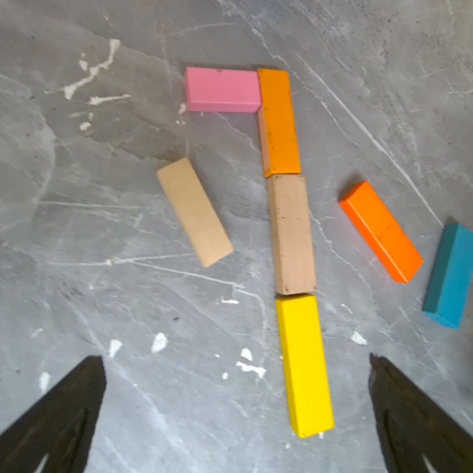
Question: Please, the length of the pink block at x=222, y=89?
Answer: 6.2 centimetres

Question: Work out how far the tan block at x=291, y=234 is from the camera's viewpoint.
Answer: 23.0 centimetres

Question: Could you tell me how long the blue block at x=451, y=275 is in the real world?
Answer: 9.2 centimetres

Question: Between the tan block at x=291, y=234 and the yellow block at x=304, y=364, what's the distance?
Answer: 9.1 centimetres

